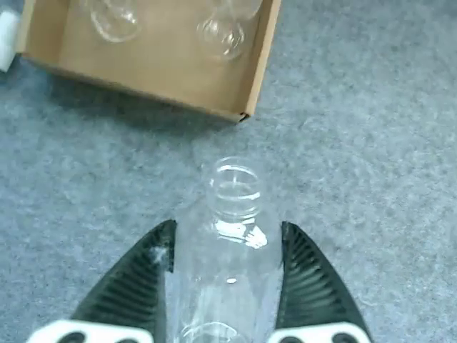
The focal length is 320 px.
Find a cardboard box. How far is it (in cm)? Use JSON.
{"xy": [162, 64], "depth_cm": 24.8}
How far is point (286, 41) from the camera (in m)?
0.26
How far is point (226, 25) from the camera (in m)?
0.25
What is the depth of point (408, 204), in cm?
27.4
